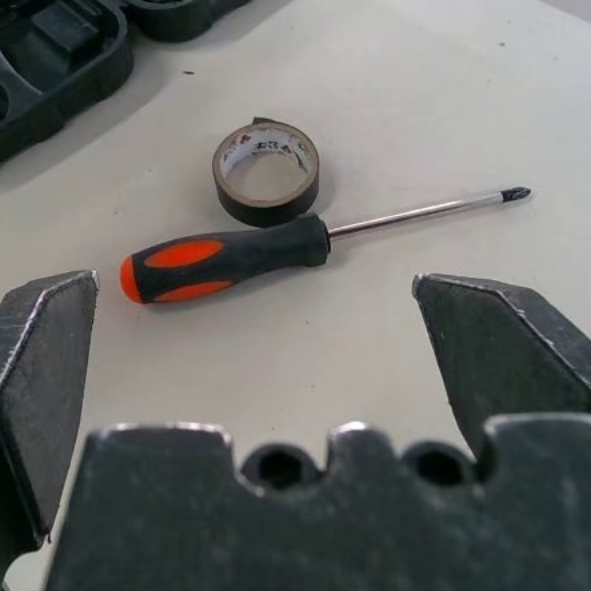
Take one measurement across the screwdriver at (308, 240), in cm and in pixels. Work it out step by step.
Actual size ≈ 18.7 cm
Endpoints: (122, 282), (529, 192)
Apparent size = √((529 − 122)² + (282 − 192)²) = 417 px
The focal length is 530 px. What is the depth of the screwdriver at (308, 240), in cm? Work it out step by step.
Distance from the camera = focal length × actual size ÷ apparent size = 530 × 18.7 ÷ 417 = 23.8 cm
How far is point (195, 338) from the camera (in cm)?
22.7
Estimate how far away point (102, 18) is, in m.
0.305
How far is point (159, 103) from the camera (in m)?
0.305
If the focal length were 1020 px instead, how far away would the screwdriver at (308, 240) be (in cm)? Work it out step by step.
Distance from the camera = focal length × actual size ÷ apparent size = 1020 × 18.7 ÷ 417 = 45.7 cm
